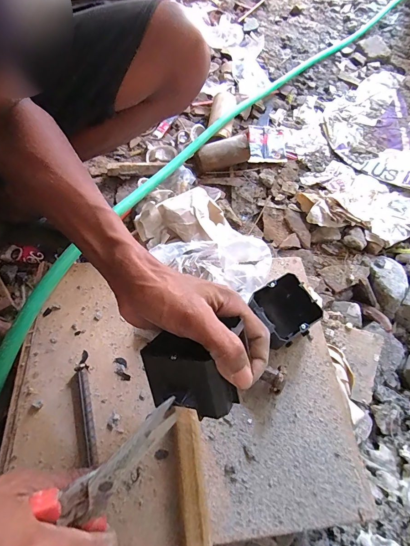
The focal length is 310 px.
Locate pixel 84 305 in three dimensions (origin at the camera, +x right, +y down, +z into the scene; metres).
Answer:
(-0.151, 0.037, 0.403)

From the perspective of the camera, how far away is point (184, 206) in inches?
18.97

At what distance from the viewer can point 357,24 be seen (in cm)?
93.0

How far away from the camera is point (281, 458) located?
34.5 centimetres

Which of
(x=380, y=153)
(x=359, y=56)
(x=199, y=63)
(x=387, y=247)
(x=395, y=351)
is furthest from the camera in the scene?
(x=359, y=56)

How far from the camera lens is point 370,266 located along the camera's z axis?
1.979 feet

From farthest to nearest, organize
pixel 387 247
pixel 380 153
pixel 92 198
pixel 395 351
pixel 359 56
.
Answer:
pixel 359 56 → pixel 380 153 → pixel 387 247 → pixel 395 351 → pixel 92 198

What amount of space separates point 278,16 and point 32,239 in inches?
40.47

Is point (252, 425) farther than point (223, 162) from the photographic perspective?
No

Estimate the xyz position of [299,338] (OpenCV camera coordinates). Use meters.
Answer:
(0.119, 0.078, 0.404)

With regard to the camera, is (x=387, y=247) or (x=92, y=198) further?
(x=387, y=247)

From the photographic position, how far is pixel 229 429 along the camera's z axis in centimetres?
35.3

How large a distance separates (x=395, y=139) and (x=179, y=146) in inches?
21.33

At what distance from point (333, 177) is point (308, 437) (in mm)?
549

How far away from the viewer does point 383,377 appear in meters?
0.53

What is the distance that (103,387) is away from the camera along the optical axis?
36.4 centimetres

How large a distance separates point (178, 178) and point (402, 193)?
19.10 inches

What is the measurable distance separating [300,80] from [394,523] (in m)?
0.93

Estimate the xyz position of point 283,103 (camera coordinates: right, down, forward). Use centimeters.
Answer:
(20.9, -45.6, 78.3)

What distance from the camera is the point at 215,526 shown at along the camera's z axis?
0.32m

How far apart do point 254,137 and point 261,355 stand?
1.971ft

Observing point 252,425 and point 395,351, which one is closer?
point 252,425

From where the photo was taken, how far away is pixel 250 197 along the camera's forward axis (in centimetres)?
67.1
